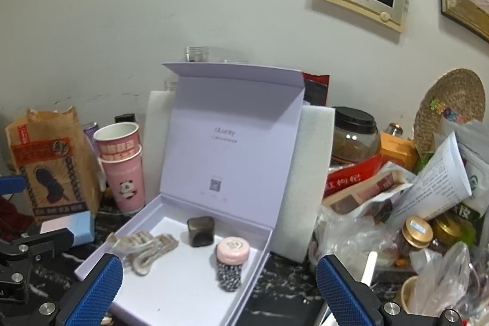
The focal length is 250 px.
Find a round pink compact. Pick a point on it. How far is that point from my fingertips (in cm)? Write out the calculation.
Where the fingertips would meet: at (222, 252), depth ≈ 12.9 cm
Round pink compact: at (232, 251), depth ≈ 34.9 cm
Forward = object depth - fingertip depth = 34.9 - 12.9 = 22.0 cm
Right of the fingertips ≈ 1.7 cm
Down from the fingertips ≈ 6.1 cm
Straight-line distance = √(forward² + right² + down²) = √(22.0² + 1.7² + 6.1²) = 22.9 cm
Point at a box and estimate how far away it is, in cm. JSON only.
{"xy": [234, 118], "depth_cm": 37.7}
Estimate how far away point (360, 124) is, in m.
0.431
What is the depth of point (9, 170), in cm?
80.4
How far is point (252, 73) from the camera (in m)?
0.331
